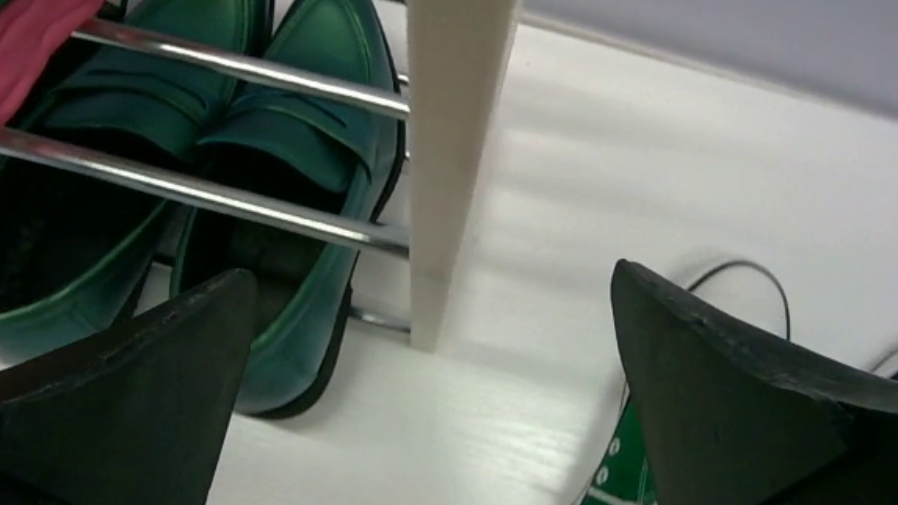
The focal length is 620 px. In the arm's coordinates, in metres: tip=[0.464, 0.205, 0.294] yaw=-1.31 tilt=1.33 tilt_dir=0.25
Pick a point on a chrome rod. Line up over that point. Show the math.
Chrome rod: at (14, 143)
Spot straight below the gripper: (425, 417)
Error right in the image: about -0.156 m
Error up in the image: about 0.073 m
Image right, in the arm's axes = (cos(yaw), sin(yaw)) = (cos(-1.31), sin(-1.31)) = (0.258, -0.966)
Image up, in the arm's axes = (-sin(yaw), cos(yaw)) = (0.966, 0.258)
Move = error right * image right + error up * image up = -0.156 * (0.258, -0.966) + 0.073 * (0.966, 0.258) = (0.030, 0.170) m
Goal = tip + move = (0.464, 0.205) + (0.030, 0.170) = (0.494, 0.375) m
Length of the move = sqrt(0.030^2 + 0.170^2) = 0.173 m
Lined up already (within 0.02 m)? 0.173 >= 0.02, so no
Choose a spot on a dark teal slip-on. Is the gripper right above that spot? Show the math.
Dark teal slip-on: at (306, 151)
Spot straight below the gripper: (425, 417)
Error right in the image: about -0.063 m
Error up in the image: about 0.115 m
Image right, in the arm's axes = (cos(yaw), sin(yaw)) = (cos(-1.31), sin(-1.31)) = (0.258, -0.966)
Image up, in the arm's axes = (-sin(yaw), cos(yaw)) = (0.966, 0.258)
Move = error right * image right + error up * image up = -0.063 * (0.258, -0.966) + 0.115 * (0.966, 0.258) = (0.095, 0.091) m
Goal = tip + move = (0.464, 0.205) + (0.095, 0.091) = (0.559, 0.296) m
Length of the move = sqrt(0.095^2 + 0.091^2) = 0.132 m
Lined up (within 0.02 m)? 0.132 >= 0.02, so no
